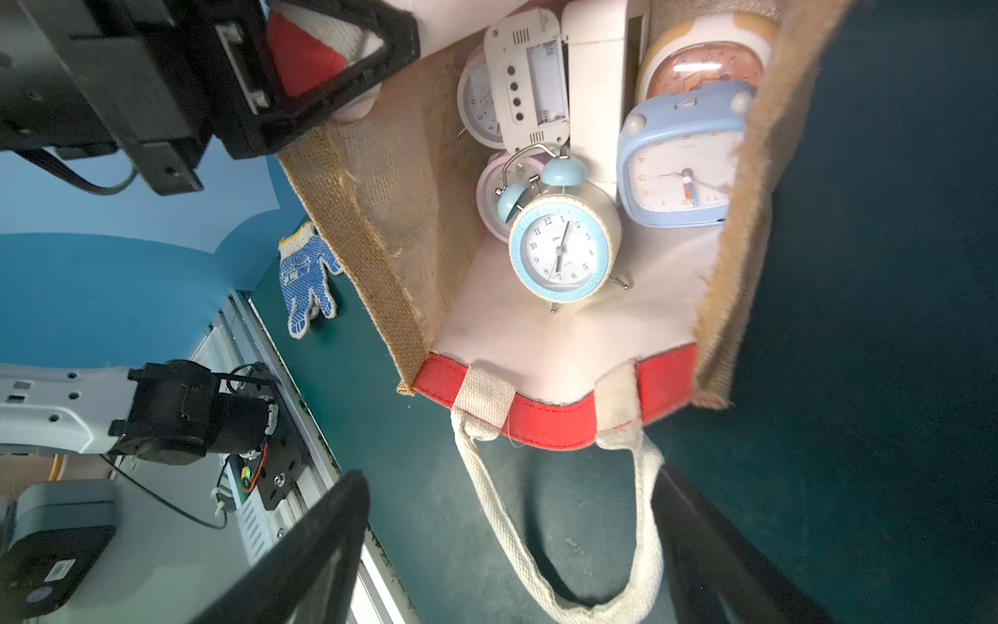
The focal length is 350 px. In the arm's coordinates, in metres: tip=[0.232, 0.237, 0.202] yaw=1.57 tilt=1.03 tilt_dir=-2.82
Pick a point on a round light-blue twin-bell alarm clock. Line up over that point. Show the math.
Round light-blue twin-bell alarm clock: at (562, 248)
Where the gripper would land: (631, 505)
Offset right in the image: about -0.005 m
Offset up in the image: about 0.139 m
Image right, in the arm's axes = (cos(yaw), sin(yaw)) = (cos(1.57), sin(1.57)) = (0.001, 1.000)
Image up, in the arm's axes = (-sin(yaw), cos(yaw)) = (-1.000, 0.001)
Move = offset right * image right + offset up * image up = -0.005 * (0.001, 1.000) + 0.139 * (-1.000, 0.001) = (-0.139, -0.005) m
Target = tip + move = (0.232, 0.237) + (-0.139, -0.005) = (0.093, 0.232) m
Length of the move = sqrt((-0.139)^2 + (-0.005)^2) = 0.139 m
Lined up to begin with (within 0.02 m)? 0.139 >= 0.02, so no
